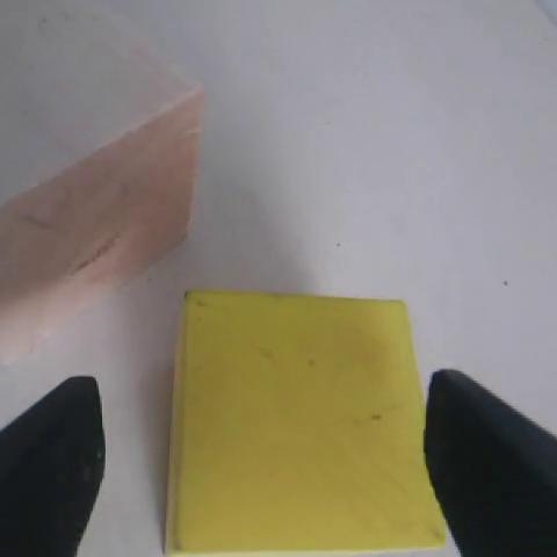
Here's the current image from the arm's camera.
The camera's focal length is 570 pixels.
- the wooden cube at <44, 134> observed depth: 13.6 cm.
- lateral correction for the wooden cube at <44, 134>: Left.
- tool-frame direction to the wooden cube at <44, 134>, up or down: Up.
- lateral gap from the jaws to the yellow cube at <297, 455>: Right by 0.7 cm.
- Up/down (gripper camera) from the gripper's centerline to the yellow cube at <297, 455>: Down.
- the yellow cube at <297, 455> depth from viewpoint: 12.7 cm.
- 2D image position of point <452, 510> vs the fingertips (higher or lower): Lower.
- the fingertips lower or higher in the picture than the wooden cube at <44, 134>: Lower.
